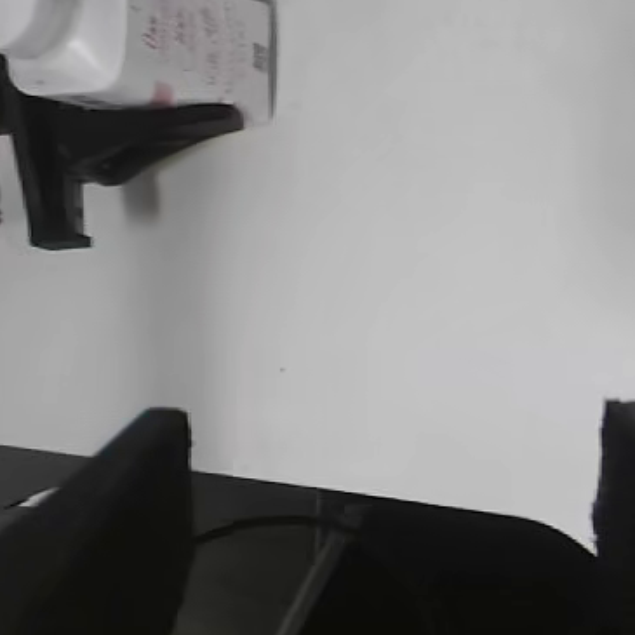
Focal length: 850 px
Is the gripper going to be short of the bottle even after moving 88 mm in the direction it points? Write 1 for yes and 0 for no. Answer: 1
Does the direction the gripper faces take it within 50 mm of the bottle? Write 1 for yes and 0 for no. Answer: 0
